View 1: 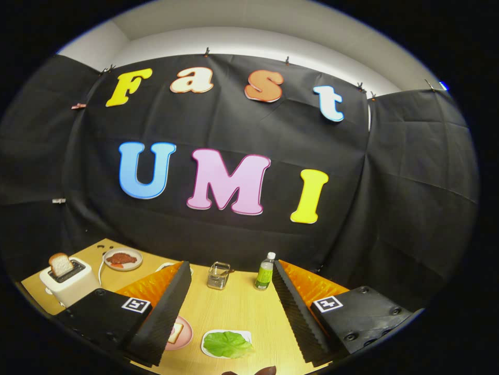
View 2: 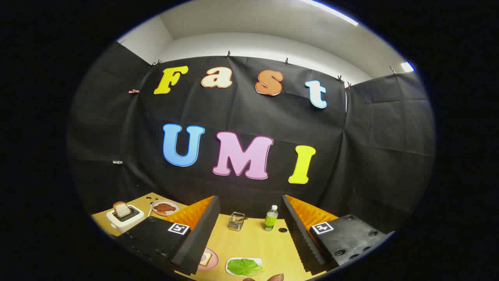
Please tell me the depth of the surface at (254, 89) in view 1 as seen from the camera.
Approximately 71.2cm.
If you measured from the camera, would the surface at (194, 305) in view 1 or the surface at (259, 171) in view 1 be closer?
The surface at (194, 305) in view 1 is the nearer one.
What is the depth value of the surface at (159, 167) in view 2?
It's 76.9cm away.
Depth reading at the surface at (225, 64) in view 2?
It's roughly 77.7cm from the lens.
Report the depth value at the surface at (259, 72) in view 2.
Close to 77.1cm.
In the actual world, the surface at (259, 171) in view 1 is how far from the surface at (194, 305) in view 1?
About 68.5cm apart.
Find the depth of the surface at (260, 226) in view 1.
I'd say 78.6cm.
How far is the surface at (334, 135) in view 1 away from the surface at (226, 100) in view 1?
56.7cm
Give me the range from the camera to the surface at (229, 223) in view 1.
Somewhere near 77.5cm.
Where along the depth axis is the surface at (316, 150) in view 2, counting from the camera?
79.3cm.
